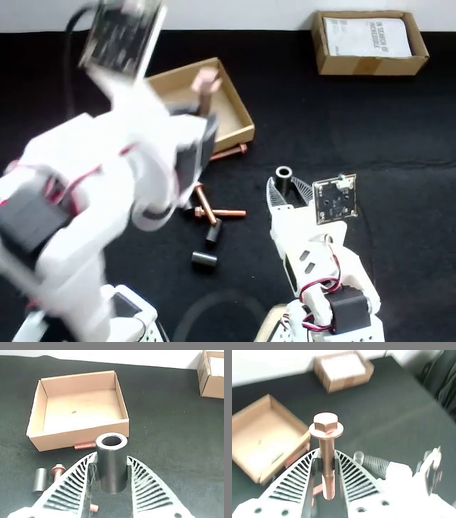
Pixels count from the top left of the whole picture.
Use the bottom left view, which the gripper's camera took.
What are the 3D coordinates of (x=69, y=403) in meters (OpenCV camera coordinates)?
(-0.089, -0.064, 0.380)

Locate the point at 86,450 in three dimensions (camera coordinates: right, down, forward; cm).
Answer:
(-4.3, 2.8, 31.2)

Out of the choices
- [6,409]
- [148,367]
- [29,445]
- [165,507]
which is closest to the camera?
[165,507]

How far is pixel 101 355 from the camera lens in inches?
18.35

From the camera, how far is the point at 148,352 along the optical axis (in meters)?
0.442

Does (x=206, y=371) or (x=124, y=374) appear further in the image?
(x=124, y=374)

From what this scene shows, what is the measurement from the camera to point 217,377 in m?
0.348

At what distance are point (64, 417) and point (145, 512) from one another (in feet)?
0.995

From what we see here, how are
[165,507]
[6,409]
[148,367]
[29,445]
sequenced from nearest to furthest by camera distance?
[165,507], [29,445], [6,409], [148,367]

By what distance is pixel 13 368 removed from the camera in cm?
49.4

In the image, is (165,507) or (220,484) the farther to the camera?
(220,484)

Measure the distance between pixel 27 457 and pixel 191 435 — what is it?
0.279m

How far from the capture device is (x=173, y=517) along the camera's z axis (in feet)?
0.248

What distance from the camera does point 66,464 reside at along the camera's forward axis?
0.297 meters

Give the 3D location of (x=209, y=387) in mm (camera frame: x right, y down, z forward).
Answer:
(196, -94, 363)

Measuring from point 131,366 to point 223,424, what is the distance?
0.859ft

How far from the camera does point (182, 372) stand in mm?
446

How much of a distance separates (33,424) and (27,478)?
8.4 cm

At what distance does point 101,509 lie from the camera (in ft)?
0.816

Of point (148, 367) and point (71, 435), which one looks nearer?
point (71, 435)

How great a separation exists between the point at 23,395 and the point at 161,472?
33.6 centimetres

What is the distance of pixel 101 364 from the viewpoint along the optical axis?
0.477 metres

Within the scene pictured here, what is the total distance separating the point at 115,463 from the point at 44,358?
0.506m
